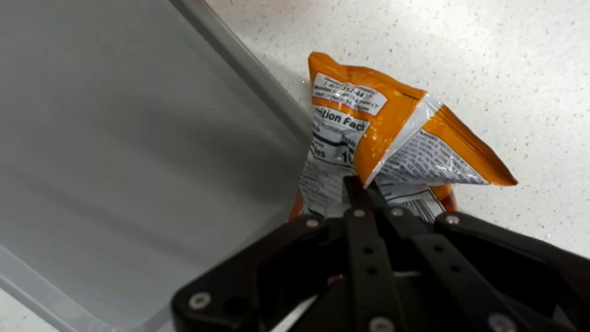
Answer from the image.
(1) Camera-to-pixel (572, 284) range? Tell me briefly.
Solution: The z-distance from the camera to pixel (572, 284) is 88 millimeters.
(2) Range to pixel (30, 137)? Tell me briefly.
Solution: Pixel (30, 137) appears at a camera distance of 271 millimeters.
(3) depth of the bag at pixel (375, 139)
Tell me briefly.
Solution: In this image, the depth of the bag at pixel (375, 139) is roughly 155 millimeters.
